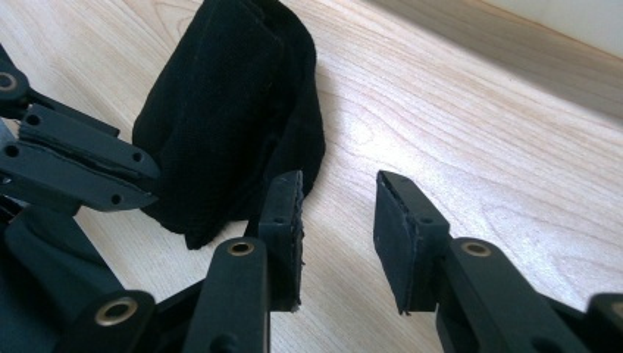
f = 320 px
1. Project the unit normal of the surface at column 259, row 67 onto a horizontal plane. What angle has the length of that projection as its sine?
40 degrees
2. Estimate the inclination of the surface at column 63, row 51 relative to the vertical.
90 degrees
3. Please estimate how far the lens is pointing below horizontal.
68 degrees
